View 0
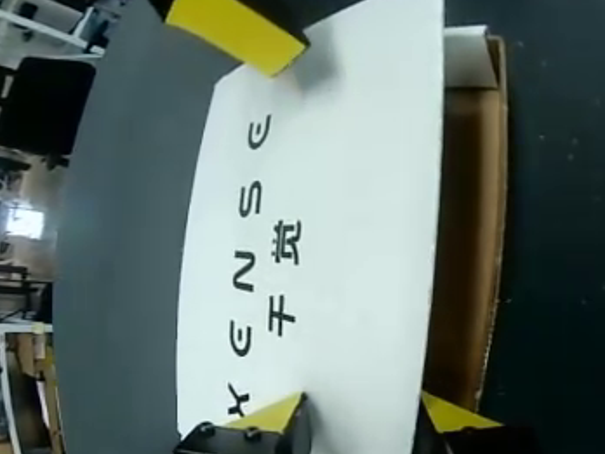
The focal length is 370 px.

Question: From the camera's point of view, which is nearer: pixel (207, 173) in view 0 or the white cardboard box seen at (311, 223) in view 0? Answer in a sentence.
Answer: The closer one is the white cardboard box seen at (311, 223) in view 0.

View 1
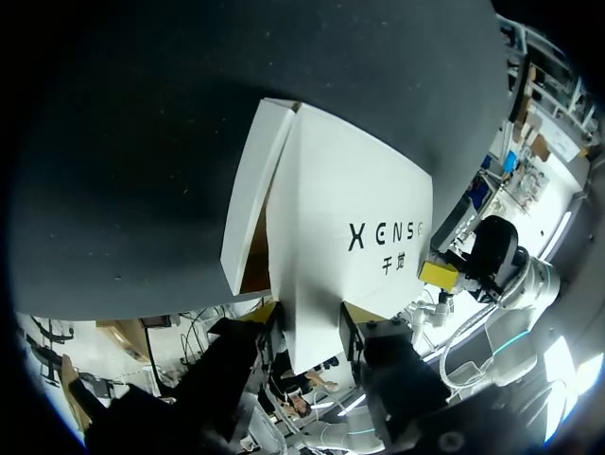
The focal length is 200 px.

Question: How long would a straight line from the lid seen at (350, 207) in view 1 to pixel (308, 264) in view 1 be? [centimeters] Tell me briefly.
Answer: 3.8 centimetres or so.

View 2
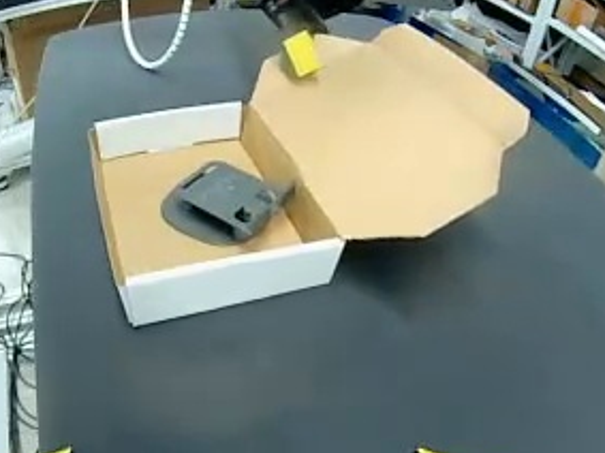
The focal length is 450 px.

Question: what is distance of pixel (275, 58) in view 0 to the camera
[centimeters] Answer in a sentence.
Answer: The camera is 10.2 centimetres from pixel (275, 58) in view 0.

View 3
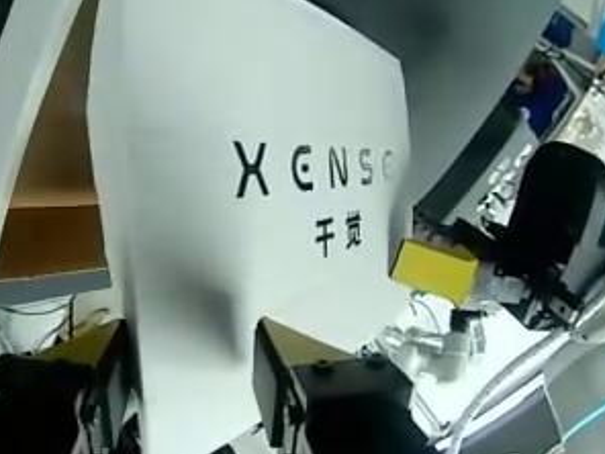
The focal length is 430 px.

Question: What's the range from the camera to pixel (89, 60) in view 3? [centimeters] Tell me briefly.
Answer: 14.3 centimetres.

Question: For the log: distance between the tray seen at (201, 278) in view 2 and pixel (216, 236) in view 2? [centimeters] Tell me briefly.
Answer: Around 6.8 centimetres, point to point.

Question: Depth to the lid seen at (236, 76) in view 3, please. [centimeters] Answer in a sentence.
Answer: It's about 12.5 centimetres away.

